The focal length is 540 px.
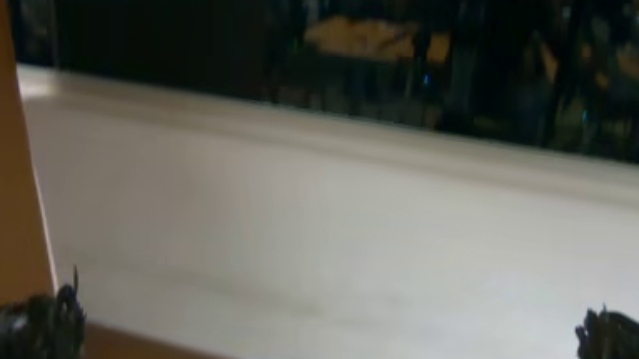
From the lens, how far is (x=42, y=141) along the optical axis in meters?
0.76

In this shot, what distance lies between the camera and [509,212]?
619 millimetres

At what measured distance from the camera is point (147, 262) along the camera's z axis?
80.1 centimetres

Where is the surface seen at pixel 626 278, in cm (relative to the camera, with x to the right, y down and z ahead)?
(35.2, 11.2, 61.1)

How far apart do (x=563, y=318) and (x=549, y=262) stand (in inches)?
3.08

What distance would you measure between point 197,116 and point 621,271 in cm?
53.9

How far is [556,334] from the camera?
2.185ft

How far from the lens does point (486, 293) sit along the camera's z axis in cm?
67.0

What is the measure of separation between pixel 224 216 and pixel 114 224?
178mm

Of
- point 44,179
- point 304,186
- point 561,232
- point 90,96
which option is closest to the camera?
point 561,232

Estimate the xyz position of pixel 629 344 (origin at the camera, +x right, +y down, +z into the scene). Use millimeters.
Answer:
(48, 26, 83)

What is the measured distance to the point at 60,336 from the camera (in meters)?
0.10

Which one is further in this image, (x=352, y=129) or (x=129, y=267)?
(x=129, y=267)

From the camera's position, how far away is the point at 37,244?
2.679 ft

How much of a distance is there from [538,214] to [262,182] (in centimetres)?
33.2

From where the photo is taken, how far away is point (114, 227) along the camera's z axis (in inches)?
31.20

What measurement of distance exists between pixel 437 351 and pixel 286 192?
11.52 inches

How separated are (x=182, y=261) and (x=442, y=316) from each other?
1.199 feet

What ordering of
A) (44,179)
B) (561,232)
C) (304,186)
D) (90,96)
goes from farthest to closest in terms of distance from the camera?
1. (44,179)
2. (90,96)
3. (304,186)
4. (561,232)

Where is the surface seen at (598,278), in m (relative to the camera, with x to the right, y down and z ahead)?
(0.323, 0.114, 0.621)

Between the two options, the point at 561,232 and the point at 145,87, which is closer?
the point at 561,232

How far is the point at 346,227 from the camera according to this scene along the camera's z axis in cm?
68.5
